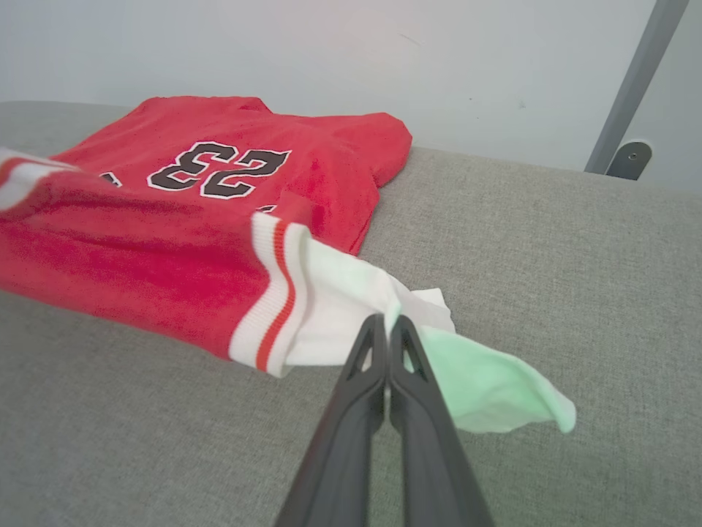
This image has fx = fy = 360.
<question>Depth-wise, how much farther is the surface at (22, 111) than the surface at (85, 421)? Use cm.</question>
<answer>Close to 29.5 cm.</answer>
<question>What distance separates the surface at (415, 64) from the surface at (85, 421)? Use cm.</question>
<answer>roughly 48.1 cm</answer>
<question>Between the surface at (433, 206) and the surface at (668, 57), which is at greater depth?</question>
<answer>That would be the surface at (668, 57).</answer>
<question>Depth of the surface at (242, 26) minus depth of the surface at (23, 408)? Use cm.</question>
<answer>Roughly 28.6 cm farther from the camera.</answer>
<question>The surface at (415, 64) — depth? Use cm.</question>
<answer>Estimated at 45.8 cm.</answer>
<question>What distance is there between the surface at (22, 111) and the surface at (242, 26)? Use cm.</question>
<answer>Roughly 31.3 cm in a straight line.</answer>
